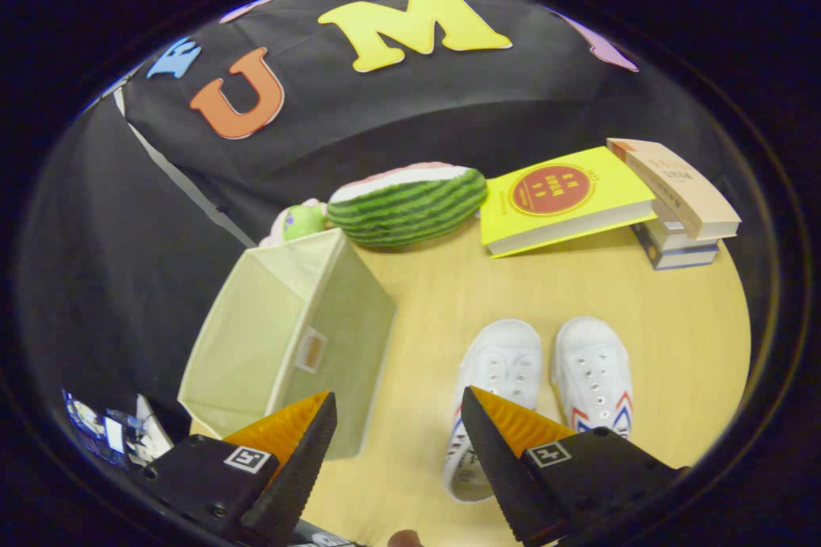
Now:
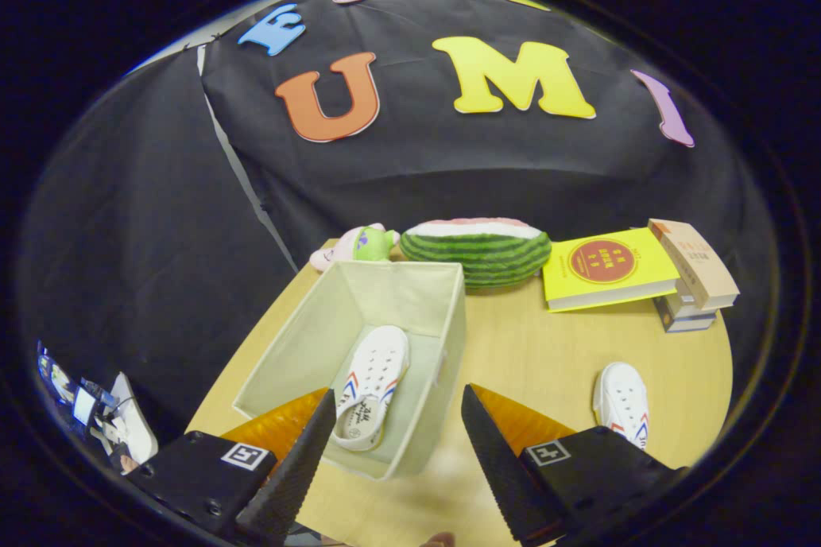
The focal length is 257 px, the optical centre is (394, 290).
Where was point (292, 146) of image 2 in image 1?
[220, 148]
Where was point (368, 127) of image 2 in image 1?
[279, 111]
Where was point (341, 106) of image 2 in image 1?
[250, 101]
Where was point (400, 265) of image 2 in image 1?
[292, 243]
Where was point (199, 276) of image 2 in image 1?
[178, 289]
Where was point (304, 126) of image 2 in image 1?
[224, 128]
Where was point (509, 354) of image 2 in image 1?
[445, 316]
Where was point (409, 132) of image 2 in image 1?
[318, 104]
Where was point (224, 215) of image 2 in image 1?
[183, 227]
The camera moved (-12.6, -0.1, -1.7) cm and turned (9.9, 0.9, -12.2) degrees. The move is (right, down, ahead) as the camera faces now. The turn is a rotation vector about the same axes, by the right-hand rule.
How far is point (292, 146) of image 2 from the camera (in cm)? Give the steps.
In image 1: (220, 148)
Lens distortion: too large to triangulate
Estimated depth ≈ 65.4 cm
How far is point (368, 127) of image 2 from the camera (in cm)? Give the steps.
In image 1: (279, 111)
Lens distortion: too large to triangulate
Estimated depth ≈ 55.7 cm
